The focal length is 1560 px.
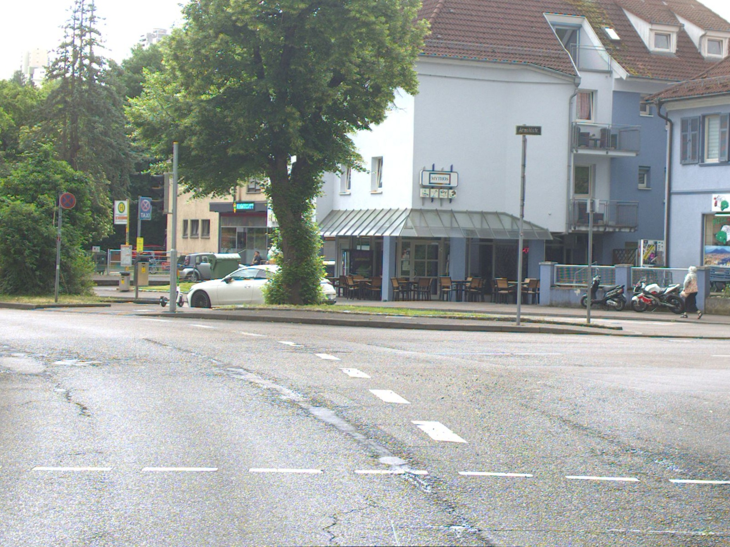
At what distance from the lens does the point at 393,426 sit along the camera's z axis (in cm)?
1339

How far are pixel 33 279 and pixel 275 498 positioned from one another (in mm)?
35282

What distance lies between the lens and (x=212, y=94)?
115 ft

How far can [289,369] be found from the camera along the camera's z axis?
766 inches

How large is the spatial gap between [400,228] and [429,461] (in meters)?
45.3

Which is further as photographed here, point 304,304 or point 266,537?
point 304,304

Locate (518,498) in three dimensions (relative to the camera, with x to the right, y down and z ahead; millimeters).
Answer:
(932, 1361, 9499)

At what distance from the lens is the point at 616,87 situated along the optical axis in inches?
2369

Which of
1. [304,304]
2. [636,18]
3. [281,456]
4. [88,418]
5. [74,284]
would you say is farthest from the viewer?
[636,18]

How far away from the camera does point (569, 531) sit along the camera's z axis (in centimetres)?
852

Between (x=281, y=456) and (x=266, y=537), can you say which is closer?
(x=266, y=537)

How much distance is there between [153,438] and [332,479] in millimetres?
2437

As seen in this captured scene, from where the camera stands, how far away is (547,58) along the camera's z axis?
191 ft

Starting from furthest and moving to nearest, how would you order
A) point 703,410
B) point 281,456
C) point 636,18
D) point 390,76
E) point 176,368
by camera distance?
1. point 636,18
2. point 390,76
3. point 176,368
4. point 703,410
5. point 281,456

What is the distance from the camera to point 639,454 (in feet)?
40.0

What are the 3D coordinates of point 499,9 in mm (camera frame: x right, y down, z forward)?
(5189, -10099, 59986)

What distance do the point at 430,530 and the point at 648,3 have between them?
58018 millimetres

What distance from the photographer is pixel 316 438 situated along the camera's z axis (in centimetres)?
1249

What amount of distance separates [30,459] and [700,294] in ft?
121

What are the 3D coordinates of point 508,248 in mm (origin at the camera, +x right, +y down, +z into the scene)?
(5525, -941, 59957)

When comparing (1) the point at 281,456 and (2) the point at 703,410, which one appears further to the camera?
(2) the point at 703,410

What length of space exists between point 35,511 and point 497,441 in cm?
473

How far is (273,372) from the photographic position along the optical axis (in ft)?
61.8
